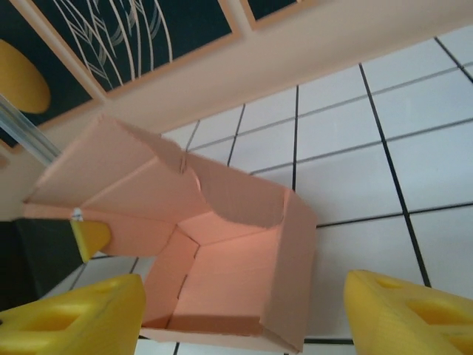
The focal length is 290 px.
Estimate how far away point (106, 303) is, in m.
0.072
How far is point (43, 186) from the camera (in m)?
0.194
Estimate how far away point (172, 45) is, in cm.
52.1
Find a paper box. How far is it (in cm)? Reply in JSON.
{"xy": [236, 274], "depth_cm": 26.6}
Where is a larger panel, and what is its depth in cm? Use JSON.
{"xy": [104, 166], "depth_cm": 17.2}
